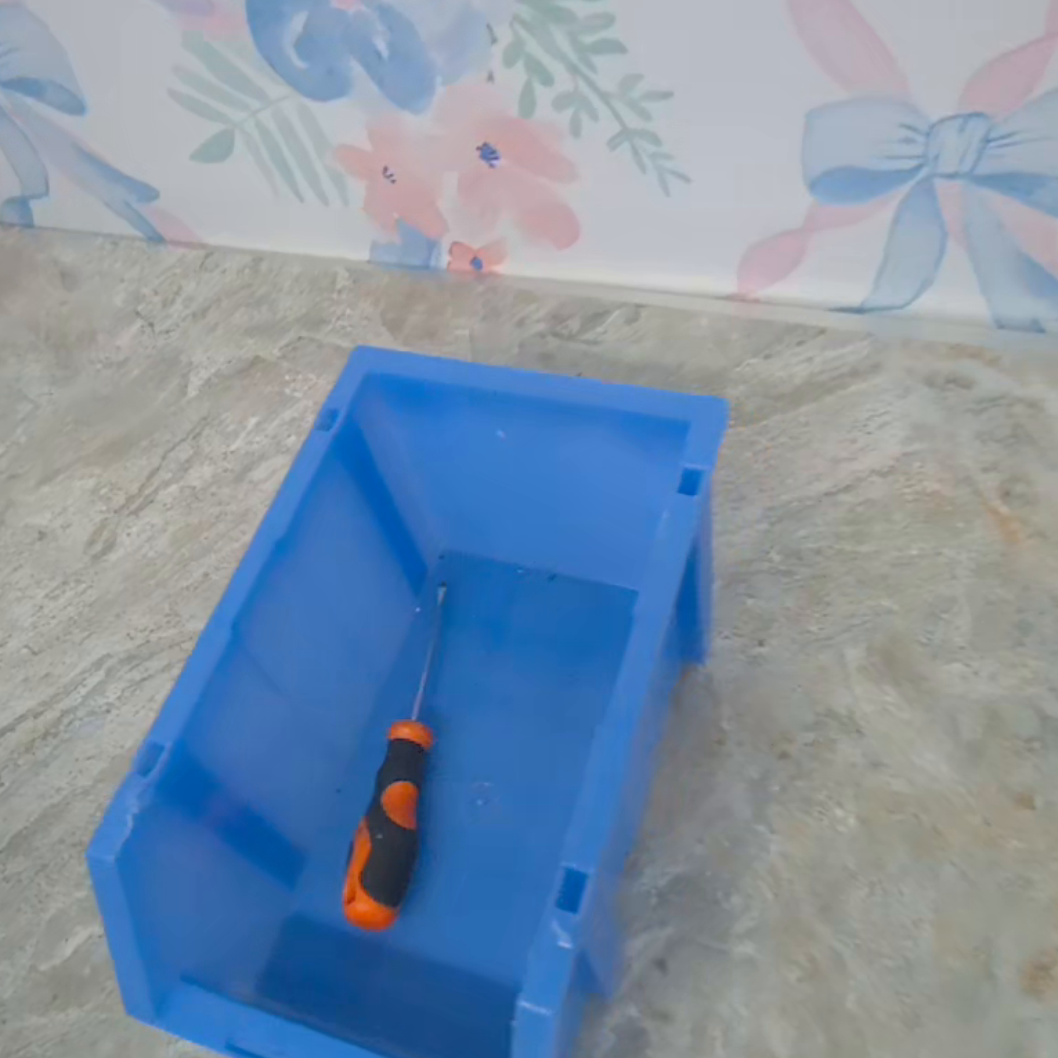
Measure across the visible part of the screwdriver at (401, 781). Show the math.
Physical size ≈ 13.1 cm
Opposite edges: (365, 929), (441, 626)
Size in pixels = √((441 - 365)² + (929 - 626)²) = 312 px
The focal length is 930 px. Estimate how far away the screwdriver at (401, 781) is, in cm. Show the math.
Distance = focal length × physical size / size in pixels = 930 × 13.1 / 312 = 39.0 cm
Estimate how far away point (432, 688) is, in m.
0.419
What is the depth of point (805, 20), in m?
0.409
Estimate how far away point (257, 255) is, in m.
0.598
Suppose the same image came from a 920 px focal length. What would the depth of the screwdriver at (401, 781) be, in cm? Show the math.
Distance = focal length × physical size / size in pixels = 920 × 13.1 / 312 = 38.6 cm
